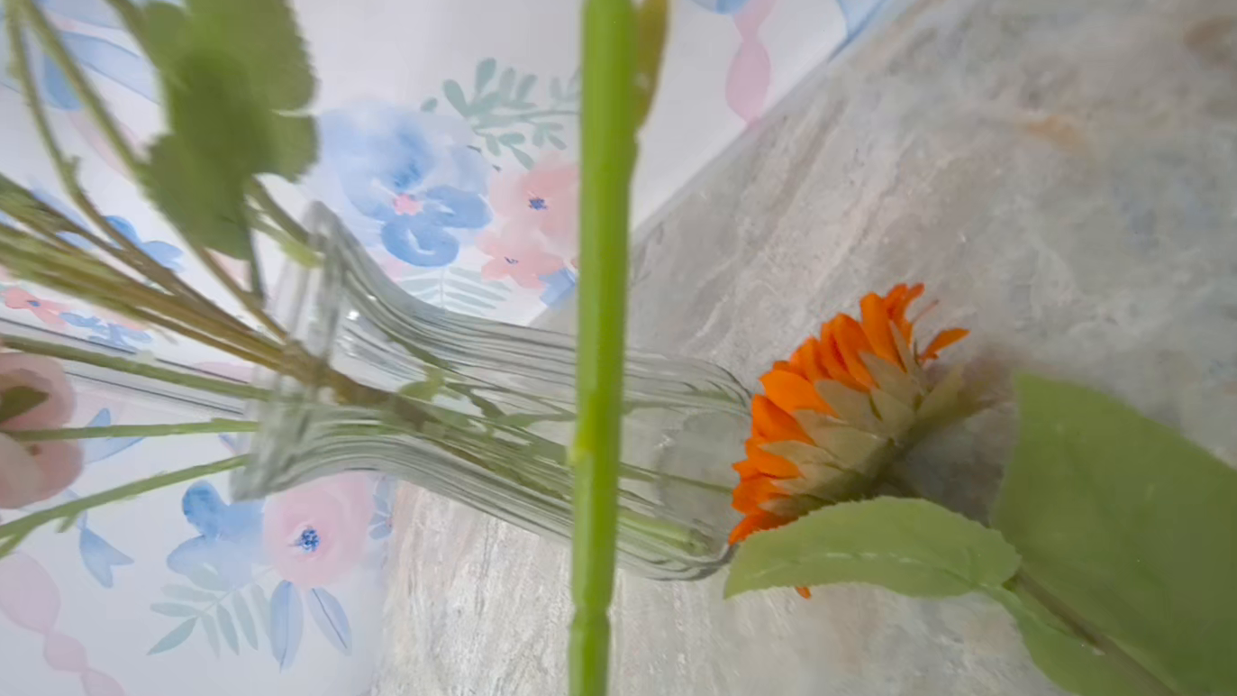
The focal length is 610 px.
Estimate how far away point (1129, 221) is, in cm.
19.8
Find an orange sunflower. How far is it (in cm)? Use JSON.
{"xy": [838, 422], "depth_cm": 19.9}
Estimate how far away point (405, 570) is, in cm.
67.4
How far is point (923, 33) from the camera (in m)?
0.283
